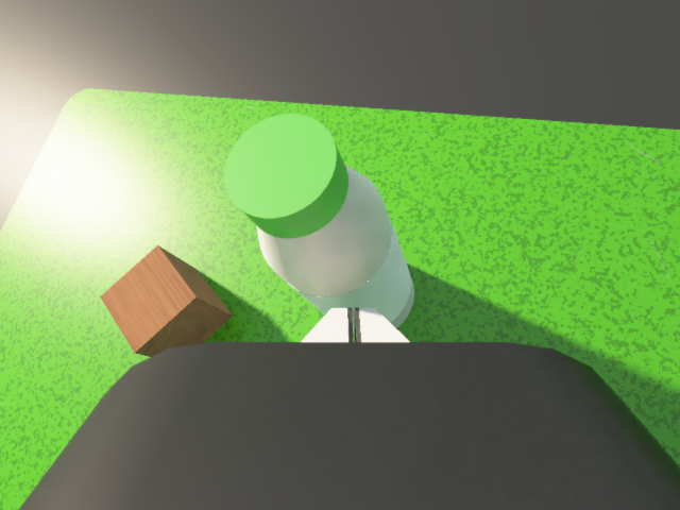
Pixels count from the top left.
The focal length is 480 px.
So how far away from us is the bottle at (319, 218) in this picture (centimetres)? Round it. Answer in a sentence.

The depth is 12 cm.

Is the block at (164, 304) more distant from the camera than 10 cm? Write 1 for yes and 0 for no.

1

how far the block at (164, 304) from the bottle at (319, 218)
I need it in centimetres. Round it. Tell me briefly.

12 cm

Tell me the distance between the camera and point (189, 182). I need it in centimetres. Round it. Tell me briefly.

About 28 cm.

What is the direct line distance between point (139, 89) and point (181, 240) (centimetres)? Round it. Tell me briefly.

Close to 12 cm.

